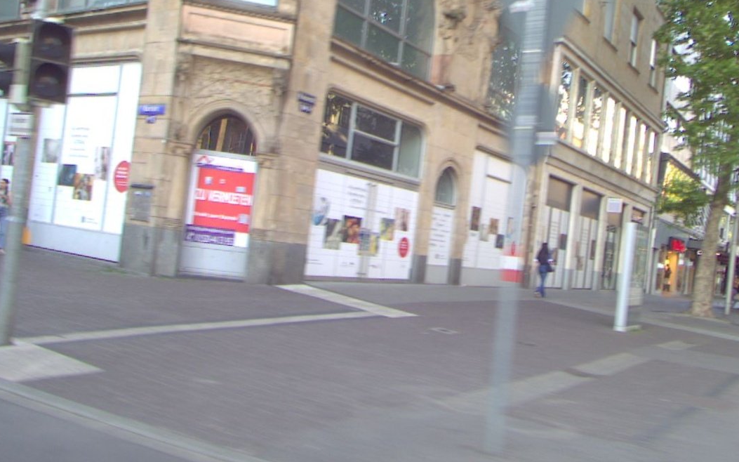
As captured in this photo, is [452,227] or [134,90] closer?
[134,90]

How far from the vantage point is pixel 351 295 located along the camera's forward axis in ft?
47.0

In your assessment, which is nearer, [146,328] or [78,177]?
[146,328]

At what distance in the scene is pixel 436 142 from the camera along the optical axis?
61.2 feet

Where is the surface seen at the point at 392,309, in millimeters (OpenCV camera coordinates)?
(461, 1476, 13517)

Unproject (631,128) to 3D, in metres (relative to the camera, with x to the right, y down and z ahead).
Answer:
(12.50, -4.70, 32.48)

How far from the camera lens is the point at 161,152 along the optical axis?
13312 mm

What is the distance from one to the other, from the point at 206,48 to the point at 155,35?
1.42 m

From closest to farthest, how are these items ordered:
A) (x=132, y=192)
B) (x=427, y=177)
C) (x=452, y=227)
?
(x=132, y=192) < (x=427, y=177) < (x=452, y=227)

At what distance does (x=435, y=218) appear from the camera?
762 inches

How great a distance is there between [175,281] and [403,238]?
21.7 ft

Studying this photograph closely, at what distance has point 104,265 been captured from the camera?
48.3 feet

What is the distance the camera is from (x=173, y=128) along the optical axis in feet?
43.6

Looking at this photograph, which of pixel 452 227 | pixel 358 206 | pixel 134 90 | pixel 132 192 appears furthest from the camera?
pixel 452 227

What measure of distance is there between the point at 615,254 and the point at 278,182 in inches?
976

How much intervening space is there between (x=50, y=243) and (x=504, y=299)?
1154cm

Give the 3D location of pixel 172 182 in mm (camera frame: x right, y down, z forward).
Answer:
(-3743, -882, 13387)

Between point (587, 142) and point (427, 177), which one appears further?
point (587, 142)

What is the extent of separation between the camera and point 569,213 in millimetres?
27752

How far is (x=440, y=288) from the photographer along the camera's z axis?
64.3 ft

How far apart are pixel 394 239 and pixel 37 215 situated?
8.44m

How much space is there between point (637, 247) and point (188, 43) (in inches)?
419

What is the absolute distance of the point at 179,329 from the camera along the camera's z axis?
9.07 meters
